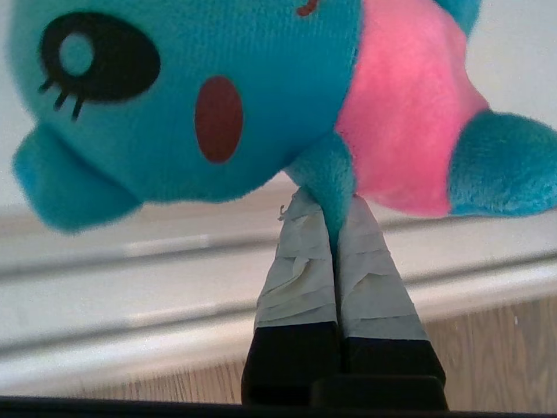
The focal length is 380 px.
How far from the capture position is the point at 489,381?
0.343m

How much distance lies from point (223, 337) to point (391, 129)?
16.7 cm

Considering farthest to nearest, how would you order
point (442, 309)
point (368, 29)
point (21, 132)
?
point (442, 309), point (21, 132), point (368, 29)

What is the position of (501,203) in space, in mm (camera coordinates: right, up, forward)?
(63, 2, 104)

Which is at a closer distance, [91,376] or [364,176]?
[364,176]

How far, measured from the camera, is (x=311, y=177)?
0.111m

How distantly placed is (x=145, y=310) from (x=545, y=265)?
0.933 feet

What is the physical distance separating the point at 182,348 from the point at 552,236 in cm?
27.5

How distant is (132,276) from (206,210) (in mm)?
54

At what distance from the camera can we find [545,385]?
357 mm

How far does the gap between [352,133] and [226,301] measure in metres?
0.147

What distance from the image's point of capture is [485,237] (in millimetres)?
263

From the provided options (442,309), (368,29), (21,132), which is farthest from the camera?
(442,309)

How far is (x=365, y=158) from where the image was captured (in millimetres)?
112

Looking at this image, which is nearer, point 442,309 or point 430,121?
point 430,121

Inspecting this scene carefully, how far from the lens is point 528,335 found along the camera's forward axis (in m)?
0.351

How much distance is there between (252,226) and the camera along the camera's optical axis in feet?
0.737

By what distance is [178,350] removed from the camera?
220 mm

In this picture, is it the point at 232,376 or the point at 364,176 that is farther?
the point at 232,376

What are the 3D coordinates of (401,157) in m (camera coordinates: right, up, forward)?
(0.037, 0.015, 0.111)

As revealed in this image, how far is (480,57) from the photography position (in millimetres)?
249

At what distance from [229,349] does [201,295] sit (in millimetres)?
38

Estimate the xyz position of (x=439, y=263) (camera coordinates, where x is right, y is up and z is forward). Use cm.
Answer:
(11.1, -3.8, 25.6)
